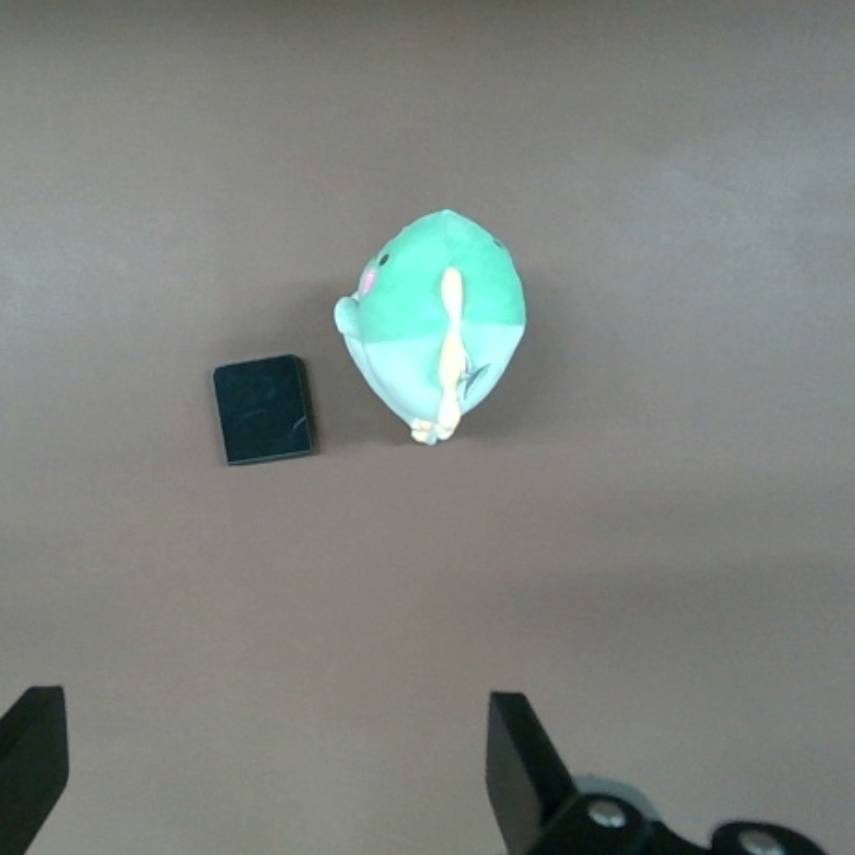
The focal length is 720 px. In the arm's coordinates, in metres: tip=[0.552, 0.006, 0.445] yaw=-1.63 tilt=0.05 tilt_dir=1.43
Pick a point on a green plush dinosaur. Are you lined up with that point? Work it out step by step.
Green plush dinosaur: at (431, 323)
Spot straight below the gripper: (338, 459)
Error right in the image ≈ 0.060 m
Error up in the image ≈ 0.101 m
Image right, in the arm's axes = (cos(yaw), sin(yaw)) = (cos(-1.63), sin(-1.63)) = (-0.059, -0.998)
Image up, in the arm's axes = (-sin(yaw), cos(yaw)) = (0.998, -0.059)
Move = error right · image right + error up · image up = 0.060 · (-0.059, -0.998) + 0.101 · (0.998, -0.059) = (0.097, -0.066) m
Target = tip + move = (0.552, 0.006) + (0.097, -0.066) = (0.649, -0.060) m
Length of the move = √(0.097² + (-0.066)²) = 0.117 m
Lined up (within 0.02 m)? 0.117 ≥ 0.02, so no
